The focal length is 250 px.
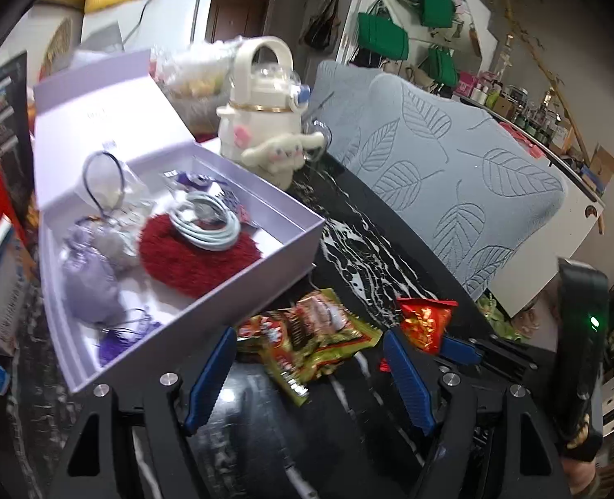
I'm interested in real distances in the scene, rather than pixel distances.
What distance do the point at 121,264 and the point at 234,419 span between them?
0.522 feet

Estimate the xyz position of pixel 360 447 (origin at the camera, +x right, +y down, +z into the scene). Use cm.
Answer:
(3.8, 13.7, 13.1)

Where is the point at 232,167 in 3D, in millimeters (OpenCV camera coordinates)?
(-81, -91, 258)

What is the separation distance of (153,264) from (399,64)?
2410 millimetres

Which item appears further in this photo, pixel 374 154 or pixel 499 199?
pixel 374 154

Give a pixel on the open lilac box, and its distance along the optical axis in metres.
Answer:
(243, 288), 0.161 metres

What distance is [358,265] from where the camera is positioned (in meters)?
0.261

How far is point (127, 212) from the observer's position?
0.621ft

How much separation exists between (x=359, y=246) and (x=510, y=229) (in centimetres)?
25.8

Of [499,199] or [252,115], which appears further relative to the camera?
[499,199]

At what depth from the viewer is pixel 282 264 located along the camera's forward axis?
18.8 centimetres

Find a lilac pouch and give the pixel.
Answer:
(90,288)

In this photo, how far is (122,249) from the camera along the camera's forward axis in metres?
0.160

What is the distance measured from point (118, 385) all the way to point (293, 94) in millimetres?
283

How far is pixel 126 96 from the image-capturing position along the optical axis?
0.842ft

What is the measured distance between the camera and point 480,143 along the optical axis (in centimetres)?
34.1

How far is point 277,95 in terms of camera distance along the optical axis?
21.8 centimetres

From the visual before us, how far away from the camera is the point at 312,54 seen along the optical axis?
1.853m

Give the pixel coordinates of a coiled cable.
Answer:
[209, 223]

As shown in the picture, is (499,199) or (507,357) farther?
(499,199)
